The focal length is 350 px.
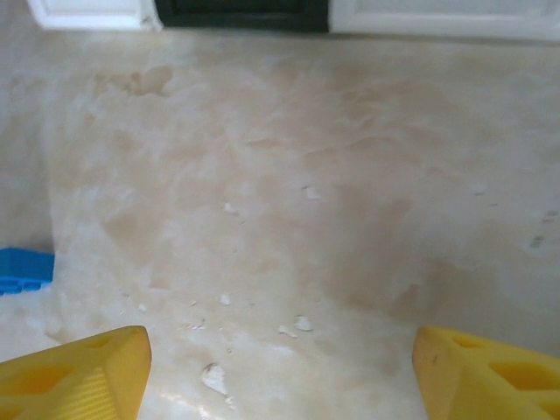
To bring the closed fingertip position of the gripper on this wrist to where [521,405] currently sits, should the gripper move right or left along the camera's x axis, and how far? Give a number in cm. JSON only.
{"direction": "right", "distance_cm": 3.9}

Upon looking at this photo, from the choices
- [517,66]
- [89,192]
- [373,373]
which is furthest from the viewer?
[89,192]

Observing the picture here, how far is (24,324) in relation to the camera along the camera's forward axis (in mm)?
231

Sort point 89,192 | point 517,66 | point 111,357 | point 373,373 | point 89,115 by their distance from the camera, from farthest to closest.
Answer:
point 89,115 → point 89,192 → point 517,66 → point 373,373 → point 111,357

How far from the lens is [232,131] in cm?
22.9

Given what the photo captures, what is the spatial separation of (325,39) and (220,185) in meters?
0.120

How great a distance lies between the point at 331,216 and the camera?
7.67 inches

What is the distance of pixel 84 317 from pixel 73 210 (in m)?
0.078

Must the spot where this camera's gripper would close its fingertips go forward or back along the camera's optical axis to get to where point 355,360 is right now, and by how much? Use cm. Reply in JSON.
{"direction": "forward", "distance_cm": 7.7}

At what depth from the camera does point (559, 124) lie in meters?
0.176

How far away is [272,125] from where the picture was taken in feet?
0.729

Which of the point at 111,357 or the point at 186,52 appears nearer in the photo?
the point at 111,357

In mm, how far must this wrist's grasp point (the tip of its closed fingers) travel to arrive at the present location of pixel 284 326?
95

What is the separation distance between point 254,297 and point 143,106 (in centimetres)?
16.8

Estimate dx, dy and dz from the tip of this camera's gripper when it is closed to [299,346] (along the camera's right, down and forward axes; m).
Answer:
(0.010, 0.034, 0.086)

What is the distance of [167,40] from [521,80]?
0.245 m

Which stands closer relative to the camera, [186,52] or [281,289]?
[281,289]

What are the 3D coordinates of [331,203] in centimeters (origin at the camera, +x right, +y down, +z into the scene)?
(2.9, -0.6, 19.7)

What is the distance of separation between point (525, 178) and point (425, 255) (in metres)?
0.064

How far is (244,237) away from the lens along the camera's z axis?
20.5cm

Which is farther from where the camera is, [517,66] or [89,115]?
[89,115]

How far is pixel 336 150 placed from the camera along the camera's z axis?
205mm

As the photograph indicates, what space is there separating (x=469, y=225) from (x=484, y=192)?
20 mm

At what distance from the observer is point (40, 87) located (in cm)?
29.6

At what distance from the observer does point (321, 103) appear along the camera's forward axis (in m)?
0.217

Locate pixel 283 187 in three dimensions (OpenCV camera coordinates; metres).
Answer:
(0.002, -0.016, 0.208)

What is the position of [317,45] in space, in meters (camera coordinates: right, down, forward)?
(0.025, -0.113, 0.230)
